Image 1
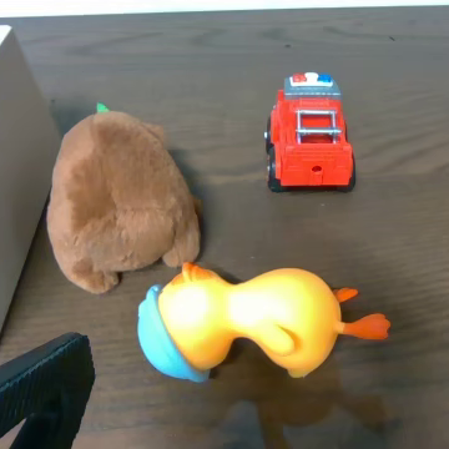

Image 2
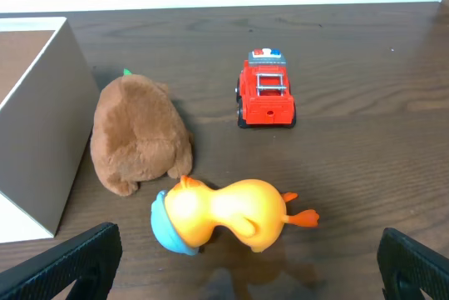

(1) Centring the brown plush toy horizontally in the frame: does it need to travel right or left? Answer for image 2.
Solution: right
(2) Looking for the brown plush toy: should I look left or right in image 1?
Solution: left
